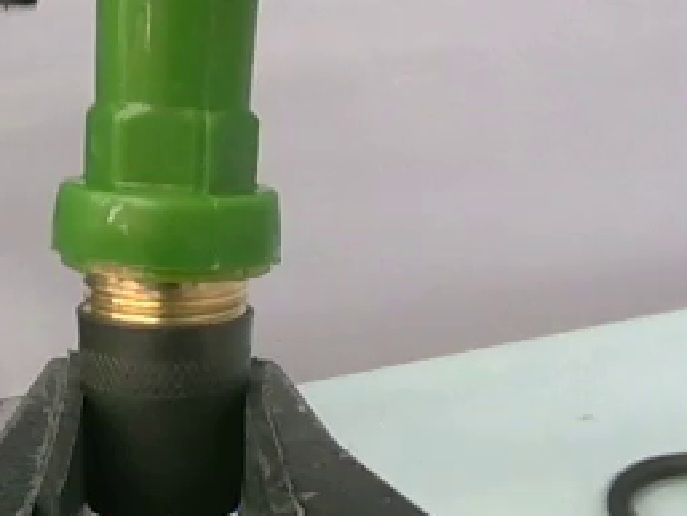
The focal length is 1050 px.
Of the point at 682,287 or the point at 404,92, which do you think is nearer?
the point at 404,92

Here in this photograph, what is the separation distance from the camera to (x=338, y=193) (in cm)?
78.2

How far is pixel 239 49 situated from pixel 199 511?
56 mm

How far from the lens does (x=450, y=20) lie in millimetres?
744

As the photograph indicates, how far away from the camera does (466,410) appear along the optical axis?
729 millimetres

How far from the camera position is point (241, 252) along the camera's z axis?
0.124 metres

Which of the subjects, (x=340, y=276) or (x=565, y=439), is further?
(x=340, y=276)

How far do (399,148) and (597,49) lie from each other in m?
0.153

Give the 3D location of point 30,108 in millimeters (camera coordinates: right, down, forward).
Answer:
(-219, -105, 713)

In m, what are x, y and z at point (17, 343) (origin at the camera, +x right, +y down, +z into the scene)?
(-0.253, 0.067, 0.786)

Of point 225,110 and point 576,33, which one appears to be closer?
point 225,110

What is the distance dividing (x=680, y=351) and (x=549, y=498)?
18.0 cm

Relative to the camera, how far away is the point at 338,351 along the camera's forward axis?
83.7 centimetres

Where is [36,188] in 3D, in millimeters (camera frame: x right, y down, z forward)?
(-223, -51, 738)

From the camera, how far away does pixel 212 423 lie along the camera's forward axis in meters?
0.126

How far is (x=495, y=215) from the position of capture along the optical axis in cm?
81.2

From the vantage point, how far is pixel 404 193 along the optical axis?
0.792 m

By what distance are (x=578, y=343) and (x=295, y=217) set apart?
0.223 meters

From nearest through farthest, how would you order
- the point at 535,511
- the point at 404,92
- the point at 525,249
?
the point at 535,511 < the point at 404,92 < the point at 525,249

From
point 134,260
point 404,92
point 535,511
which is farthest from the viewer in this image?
point 404,92

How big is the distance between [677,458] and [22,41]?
49.1 cm

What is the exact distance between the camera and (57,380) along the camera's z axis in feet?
0.418

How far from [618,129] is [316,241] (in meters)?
0.234
